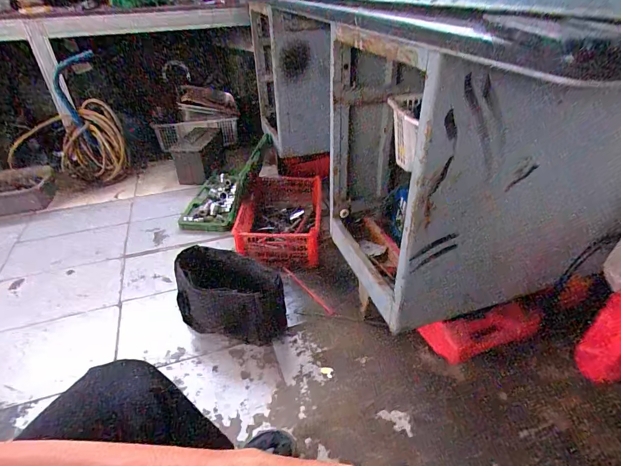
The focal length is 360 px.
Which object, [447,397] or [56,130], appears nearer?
[447,397]

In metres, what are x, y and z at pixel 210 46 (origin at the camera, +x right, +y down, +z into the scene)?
(-0.430, -0.801, 1.557)

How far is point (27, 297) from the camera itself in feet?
3.67

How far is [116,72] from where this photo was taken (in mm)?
1586

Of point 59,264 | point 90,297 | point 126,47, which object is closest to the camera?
point 90,297

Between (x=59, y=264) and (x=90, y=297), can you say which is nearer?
(x=90, y=297)

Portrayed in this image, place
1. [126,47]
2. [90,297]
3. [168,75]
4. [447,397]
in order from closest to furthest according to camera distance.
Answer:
1. [447,397]
2. [90,297]
3. [126,47]
4. [168,75]

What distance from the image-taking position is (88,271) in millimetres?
1230

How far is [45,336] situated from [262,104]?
131.1cm

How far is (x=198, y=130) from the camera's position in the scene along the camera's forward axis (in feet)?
5.92

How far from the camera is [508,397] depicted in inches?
32.89

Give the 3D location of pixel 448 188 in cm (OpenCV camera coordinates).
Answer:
(22.7, -7.4, 59.7)

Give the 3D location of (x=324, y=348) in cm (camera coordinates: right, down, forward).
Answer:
(3.7, 31.1, 97.6)

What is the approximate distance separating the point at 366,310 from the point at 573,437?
524 mm

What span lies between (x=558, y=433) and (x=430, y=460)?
0.29m

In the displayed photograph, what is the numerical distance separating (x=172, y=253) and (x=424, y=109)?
102.4cm

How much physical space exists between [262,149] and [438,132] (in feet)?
3.62

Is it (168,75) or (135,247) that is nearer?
(135,247)

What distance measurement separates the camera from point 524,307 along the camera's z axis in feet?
2.88

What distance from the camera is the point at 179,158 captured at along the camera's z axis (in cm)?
177.6

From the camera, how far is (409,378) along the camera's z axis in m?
0.89

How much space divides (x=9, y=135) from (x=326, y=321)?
171.5 cm

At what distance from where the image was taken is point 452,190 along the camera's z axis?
603 millimetres
